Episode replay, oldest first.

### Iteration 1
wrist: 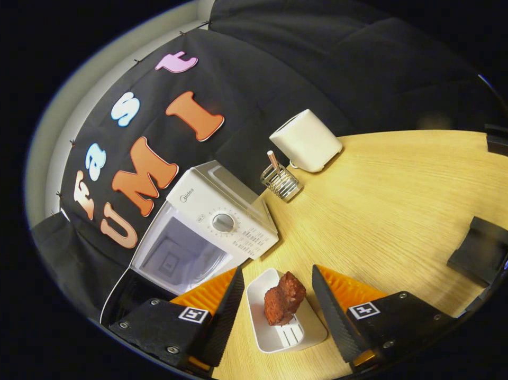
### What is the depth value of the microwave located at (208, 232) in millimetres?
From the viewpoint of this photo, the microwave located at (208, 232) is 308 mm away.

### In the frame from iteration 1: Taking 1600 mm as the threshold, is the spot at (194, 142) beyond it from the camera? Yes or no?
No.


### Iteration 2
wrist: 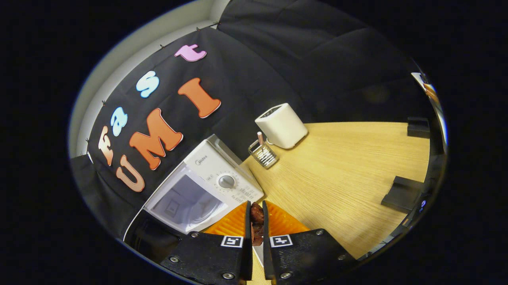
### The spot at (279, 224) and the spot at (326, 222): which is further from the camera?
Comparing the spot at (326, 222) and the spot at (279, 224), the more distant object is the spot at (326, 222).

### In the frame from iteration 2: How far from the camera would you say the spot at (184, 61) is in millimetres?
The depth of the spot at (184, 61) is 581 mm.


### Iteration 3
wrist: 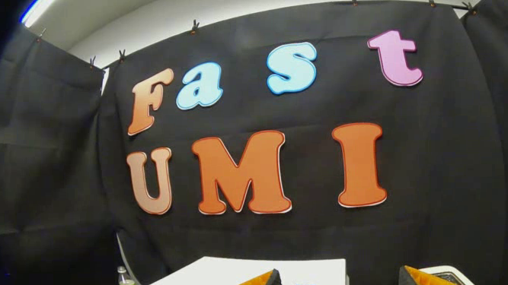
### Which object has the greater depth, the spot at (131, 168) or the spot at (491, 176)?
Between the spot at (131, 168) and the spot at (491, 176), the one lying at greater depth is the spot at (131, 168).

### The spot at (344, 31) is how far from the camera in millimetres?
The z-distance from the camera to the spot at (344, 31) is 816 mm.

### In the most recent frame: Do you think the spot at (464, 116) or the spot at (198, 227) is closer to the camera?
In the depth comparison of the spot at (464, 116) and the spot at (198, 227), the closer one is the spot at (464, 116).

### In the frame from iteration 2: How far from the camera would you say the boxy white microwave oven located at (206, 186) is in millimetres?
Measured from the camera, the boxy white microwave oven located at (206, 186) is 304 mm away.

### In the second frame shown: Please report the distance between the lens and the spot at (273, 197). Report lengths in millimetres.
The distance from the camera to the spot at (273, 197) is 318 mm.

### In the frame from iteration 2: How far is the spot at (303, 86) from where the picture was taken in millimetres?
Looking through the camera, the spot at (303, 86) is about 696 mm away.

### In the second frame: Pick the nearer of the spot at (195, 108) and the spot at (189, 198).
Between the spot at (189, 198) and the spot at (195, 108), the nearer to the camera turns out to be the spot at (189, 198).

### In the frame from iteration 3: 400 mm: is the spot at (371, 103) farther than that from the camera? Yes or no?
Yes.

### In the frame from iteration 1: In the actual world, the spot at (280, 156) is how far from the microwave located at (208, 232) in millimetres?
As the crow flies, the spot at (280, 156) to the microwave located at (208, 232) is 530 mm.

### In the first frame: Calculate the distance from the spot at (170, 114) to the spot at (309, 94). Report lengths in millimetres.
The vector from the spot at (170, 114) to the spot at (309, 94) has a length of 663 mm.

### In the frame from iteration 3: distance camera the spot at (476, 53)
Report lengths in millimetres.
Judging by eye, the spot at (476, 53) is 639 mm from the camera.

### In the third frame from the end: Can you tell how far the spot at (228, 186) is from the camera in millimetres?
The spot at (228, 186) appears at a camera distance of 374 mm.

